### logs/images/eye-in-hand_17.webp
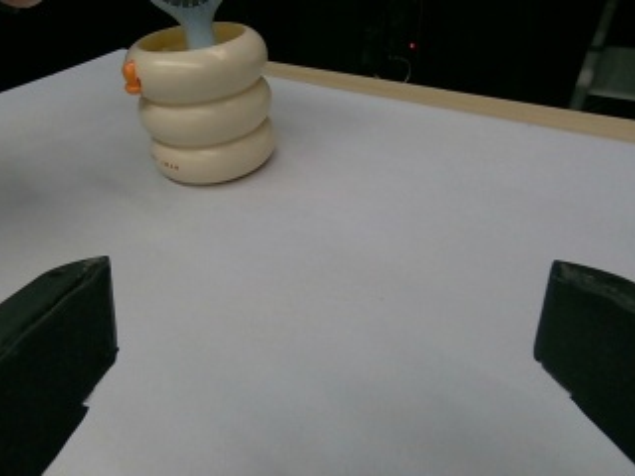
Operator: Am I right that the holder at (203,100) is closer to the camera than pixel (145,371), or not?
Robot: No
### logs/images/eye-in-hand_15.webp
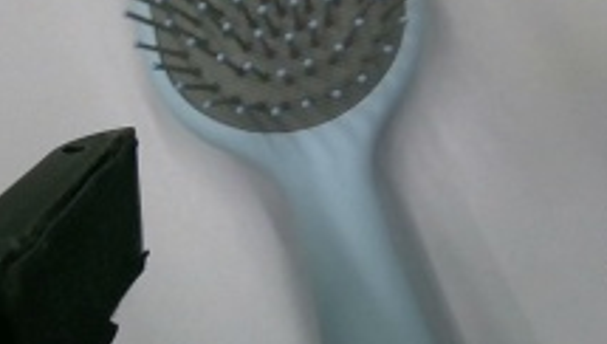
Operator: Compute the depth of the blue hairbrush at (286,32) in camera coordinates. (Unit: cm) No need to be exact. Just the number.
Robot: 15
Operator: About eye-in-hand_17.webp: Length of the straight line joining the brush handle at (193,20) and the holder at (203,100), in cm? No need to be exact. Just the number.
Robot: 6
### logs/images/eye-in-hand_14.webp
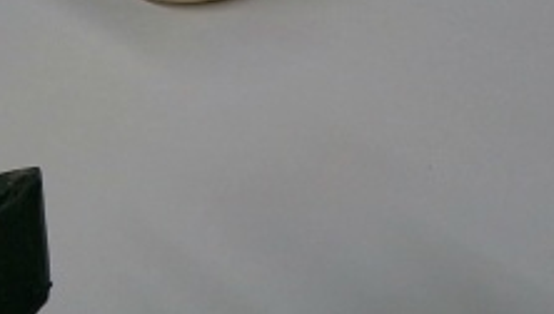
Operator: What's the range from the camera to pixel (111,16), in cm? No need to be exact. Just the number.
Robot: 30
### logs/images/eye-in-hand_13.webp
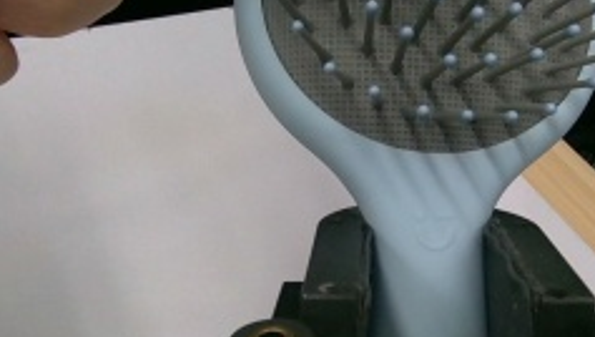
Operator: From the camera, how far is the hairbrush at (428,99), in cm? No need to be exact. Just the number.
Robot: 9
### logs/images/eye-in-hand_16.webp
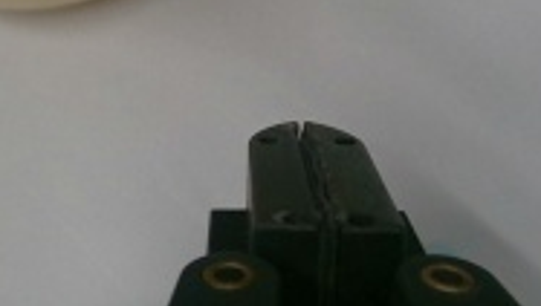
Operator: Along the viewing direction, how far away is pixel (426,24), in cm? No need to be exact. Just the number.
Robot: 16
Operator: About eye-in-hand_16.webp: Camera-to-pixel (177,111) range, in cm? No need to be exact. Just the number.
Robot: 15
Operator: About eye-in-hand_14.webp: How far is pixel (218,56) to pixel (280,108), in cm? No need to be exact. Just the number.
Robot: 5
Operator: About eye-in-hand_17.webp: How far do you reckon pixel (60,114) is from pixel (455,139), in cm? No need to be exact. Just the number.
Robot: 42
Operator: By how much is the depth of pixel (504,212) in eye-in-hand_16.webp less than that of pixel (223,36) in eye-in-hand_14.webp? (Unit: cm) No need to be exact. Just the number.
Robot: 15
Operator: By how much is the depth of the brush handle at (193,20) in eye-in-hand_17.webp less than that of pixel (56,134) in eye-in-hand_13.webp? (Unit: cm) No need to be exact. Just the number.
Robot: 11
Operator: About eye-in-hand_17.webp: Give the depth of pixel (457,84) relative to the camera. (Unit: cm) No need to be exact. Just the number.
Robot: 153
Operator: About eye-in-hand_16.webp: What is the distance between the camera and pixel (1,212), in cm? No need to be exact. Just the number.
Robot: 14
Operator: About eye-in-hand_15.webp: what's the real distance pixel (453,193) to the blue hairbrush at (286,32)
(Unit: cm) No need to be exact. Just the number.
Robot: 6
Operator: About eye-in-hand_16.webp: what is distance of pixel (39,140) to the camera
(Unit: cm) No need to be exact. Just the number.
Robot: 15
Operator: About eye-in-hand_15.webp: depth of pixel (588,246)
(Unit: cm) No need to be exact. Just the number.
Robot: 15
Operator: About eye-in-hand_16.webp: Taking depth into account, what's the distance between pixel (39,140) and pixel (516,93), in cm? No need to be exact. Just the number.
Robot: 11
